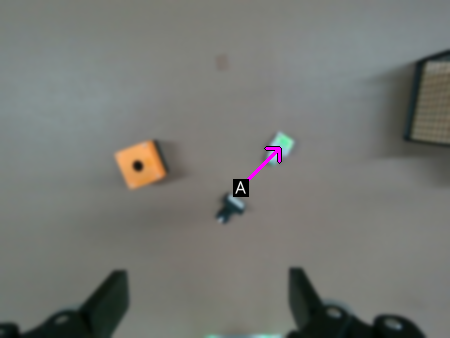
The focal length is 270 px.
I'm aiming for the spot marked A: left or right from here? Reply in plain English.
With the gripper as reference, the spot marked A sits to the right.
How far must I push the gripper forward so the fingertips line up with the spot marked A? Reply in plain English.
The axial distance from the jaws to the spot marked A is 39.3 centimeters.
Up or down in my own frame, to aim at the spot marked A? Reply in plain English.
In image space, the end effector points at the spot marked A after moving up.
